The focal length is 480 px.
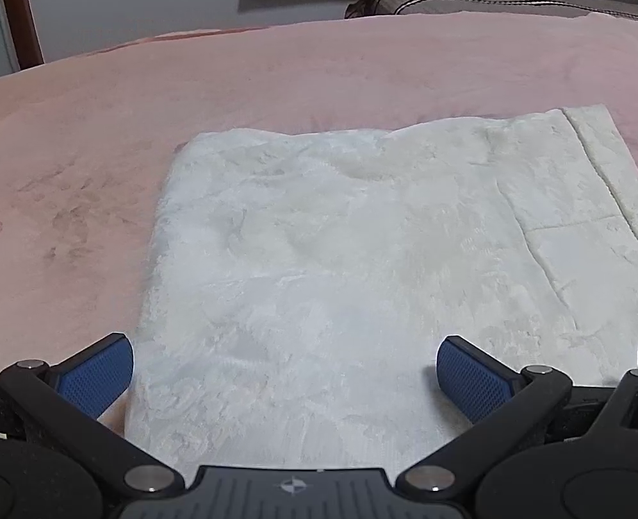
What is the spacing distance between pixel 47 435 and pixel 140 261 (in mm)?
181

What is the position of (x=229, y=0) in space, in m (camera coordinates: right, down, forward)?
(-0.270, -0.787, 1.289)

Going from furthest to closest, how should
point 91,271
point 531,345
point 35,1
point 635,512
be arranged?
1. point 35,1
2. point 91,271
3. point 531,345
4. point 635,512

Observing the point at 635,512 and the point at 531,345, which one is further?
the point at 531,345

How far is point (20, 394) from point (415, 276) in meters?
0.158

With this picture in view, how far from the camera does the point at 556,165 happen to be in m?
0.243

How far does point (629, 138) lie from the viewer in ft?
1.078

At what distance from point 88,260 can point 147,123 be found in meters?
0.187

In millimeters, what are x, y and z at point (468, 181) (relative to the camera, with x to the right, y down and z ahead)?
(79, -40, 242)

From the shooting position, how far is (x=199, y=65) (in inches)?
20.31

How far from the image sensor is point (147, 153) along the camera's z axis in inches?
13.45

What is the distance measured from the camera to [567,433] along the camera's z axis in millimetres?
87

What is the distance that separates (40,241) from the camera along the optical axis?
0.849ft

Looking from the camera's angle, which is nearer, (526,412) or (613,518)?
(613,518)

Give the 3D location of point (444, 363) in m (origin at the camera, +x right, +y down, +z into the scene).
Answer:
(0.036, 0.030, 0.131)

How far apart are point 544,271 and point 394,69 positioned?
33.9 centimetres

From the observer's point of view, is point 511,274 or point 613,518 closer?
point 613,518

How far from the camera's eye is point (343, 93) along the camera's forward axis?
0.417 m

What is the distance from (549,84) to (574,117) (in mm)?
211

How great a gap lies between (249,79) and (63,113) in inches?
7.80

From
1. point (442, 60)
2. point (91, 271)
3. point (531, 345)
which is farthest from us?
point (442, 60)

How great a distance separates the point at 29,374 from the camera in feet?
0.276

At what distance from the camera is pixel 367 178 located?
0.799 ft
